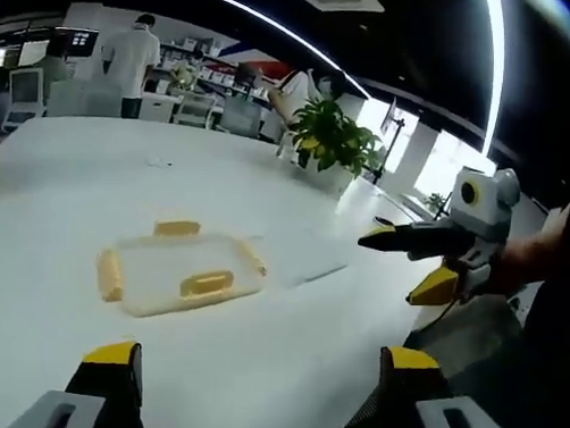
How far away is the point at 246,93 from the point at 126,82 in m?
2.80

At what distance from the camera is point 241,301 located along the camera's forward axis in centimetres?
25.8

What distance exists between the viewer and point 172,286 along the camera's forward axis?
0.23 metres

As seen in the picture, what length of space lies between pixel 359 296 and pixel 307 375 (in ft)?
0.65

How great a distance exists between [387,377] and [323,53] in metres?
6.14

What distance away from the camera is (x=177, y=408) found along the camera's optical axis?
12.2 centimetres

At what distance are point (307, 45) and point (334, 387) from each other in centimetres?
601.3

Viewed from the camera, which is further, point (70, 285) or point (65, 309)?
point (70, 285)

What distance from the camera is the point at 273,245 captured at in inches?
15.65

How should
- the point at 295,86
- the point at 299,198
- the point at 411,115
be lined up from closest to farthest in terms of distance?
the point at 299,198
the point at 295,86
the point at 411,115

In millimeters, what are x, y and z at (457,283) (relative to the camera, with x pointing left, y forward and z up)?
(-159, 171, -57)

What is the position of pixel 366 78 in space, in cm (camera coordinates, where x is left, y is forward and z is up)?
(-204.8, 503.1, 335.5)

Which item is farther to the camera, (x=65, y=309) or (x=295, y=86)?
(x=295, y=86)

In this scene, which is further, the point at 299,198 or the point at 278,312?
the point at 299,198

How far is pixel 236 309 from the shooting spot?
0.804 feet

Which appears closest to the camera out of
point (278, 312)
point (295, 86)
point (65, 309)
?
point (65, 309)

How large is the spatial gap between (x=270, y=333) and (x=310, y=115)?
825mm

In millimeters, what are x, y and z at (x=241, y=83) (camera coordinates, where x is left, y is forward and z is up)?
(821, 4311, 2667)

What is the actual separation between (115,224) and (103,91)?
4.026 feet

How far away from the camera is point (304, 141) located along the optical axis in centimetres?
81.7

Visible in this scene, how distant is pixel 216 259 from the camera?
0.998 ft

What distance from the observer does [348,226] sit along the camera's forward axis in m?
0.67

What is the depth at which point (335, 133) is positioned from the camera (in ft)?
2.71
